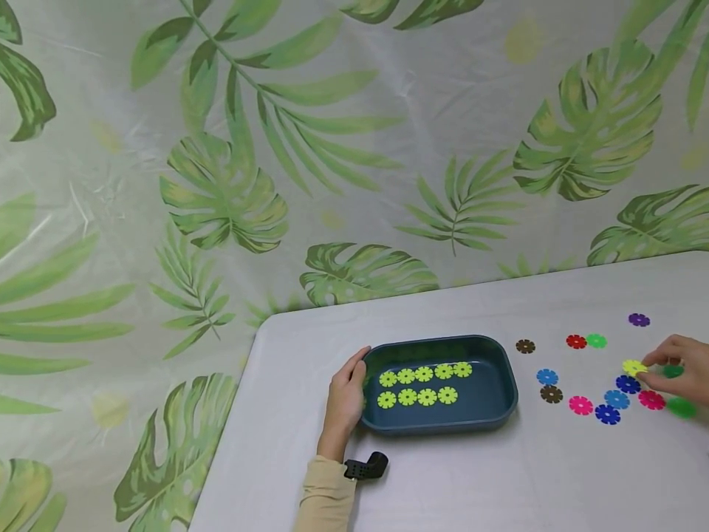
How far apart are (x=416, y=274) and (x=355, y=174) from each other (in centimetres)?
28.8

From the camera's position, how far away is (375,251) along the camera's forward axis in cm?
71.7

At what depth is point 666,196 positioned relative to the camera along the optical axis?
0.59 metres

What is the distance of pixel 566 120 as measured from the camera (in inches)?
20.45

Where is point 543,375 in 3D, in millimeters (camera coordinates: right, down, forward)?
(313, 202, 563)

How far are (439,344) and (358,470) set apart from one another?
0.881 ft

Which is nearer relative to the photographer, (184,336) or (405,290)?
(184,336)

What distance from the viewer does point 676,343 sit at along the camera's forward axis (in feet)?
1.55

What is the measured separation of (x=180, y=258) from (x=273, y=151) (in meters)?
0.25

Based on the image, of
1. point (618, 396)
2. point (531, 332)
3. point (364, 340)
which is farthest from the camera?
point (364, 340)

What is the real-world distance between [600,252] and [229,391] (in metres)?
0.80

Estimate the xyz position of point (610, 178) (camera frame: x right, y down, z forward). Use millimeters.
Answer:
(440, -168, 577)

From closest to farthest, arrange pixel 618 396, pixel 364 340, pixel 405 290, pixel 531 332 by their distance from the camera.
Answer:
1. pixel 618 396
2. pixel 531 332
3. pixel 364 340
4. pixel 405 290

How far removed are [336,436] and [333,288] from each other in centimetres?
37.6

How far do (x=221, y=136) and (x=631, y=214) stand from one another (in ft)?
2.40

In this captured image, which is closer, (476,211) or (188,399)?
(188,399)

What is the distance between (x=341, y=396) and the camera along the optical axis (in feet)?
1.77

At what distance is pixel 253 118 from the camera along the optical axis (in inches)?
22.23

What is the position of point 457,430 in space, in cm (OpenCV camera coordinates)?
(15.7, 27.7, 52.8)

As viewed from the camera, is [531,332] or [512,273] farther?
[512,273]

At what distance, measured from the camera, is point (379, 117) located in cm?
52.5

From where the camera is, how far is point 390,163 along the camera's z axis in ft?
1.88

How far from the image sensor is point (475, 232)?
0.67 meters
